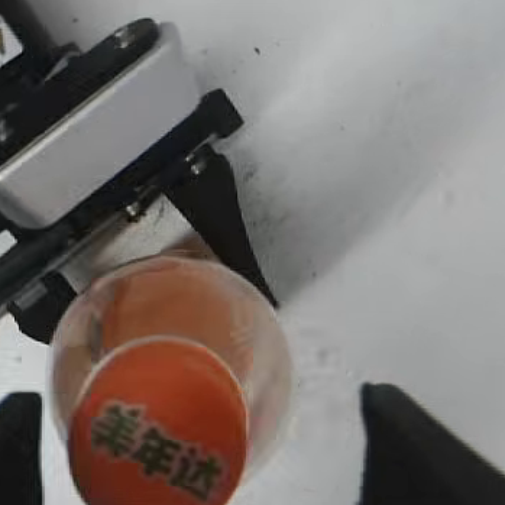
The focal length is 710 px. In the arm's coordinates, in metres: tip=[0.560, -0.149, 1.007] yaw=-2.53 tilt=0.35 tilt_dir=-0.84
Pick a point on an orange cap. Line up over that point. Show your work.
Orange cap: at (158, 437)
Where the gripper would land: (203, 446)
Error right in the picture ~ -0.007 m
Error up in the picture ~ 0.006 m
Picture right, in the arm's axes = (cos(yaw), sin(yaw)) = (cos(-2.53), sin(-2.53)) = (-0.819, -0.574)
Picture up, in the arm's axes = (-sin(yaw), cos(yaw)) = (0.574, -0.819)
Move = error right * picture right + error up * picture up = -0.007 * (-0.819, -0.574) + 0.006 * (0.574, -0.819) = (0.009, -0.001) m
Goal = tip + move = (0.560, -0.149) + (0.009, -0.001) = (0.569, -0.150) m
Distance to move = sqrt(0.009**2 + (-0.001)**2) = 0.009 m
Already lined up (within 0.02 m)? 0.009 < 0.02, so yes
